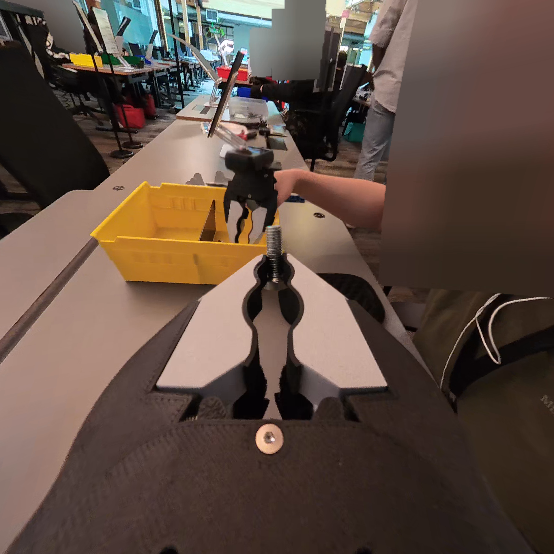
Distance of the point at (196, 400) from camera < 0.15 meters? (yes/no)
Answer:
Yes
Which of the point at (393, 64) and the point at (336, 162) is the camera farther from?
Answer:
The point at (336, 162)
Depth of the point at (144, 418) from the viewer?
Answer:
0.058 meters
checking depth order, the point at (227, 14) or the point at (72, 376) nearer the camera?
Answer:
The point at (72, 376)
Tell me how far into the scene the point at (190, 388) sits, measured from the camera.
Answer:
0.064 meters
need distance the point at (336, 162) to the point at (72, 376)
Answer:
3.929 meters
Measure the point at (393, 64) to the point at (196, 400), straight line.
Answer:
1.918 meters
